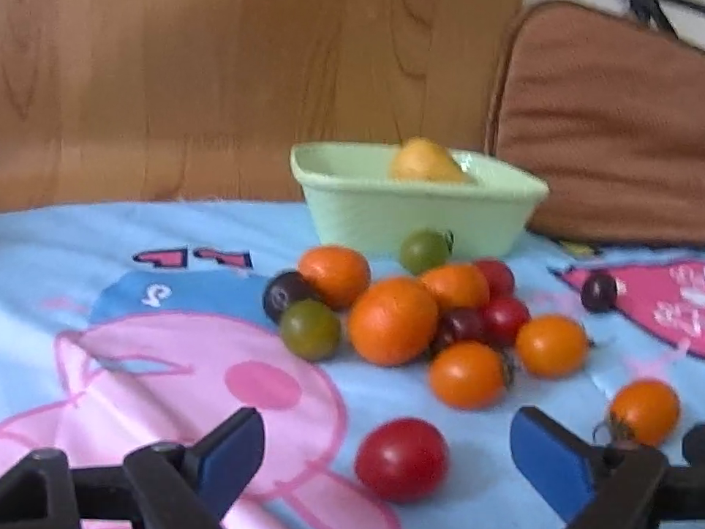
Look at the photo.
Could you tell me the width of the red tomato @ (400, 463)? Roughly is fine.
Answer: 29 millimetres
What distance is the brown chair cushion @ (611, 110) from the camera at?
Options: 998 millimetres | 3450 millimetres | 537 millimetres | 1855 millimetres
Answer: 537 millimetres
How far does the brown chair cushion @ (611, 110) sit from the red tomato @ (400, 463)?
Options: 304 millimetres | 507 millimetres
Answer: 507 millimetres
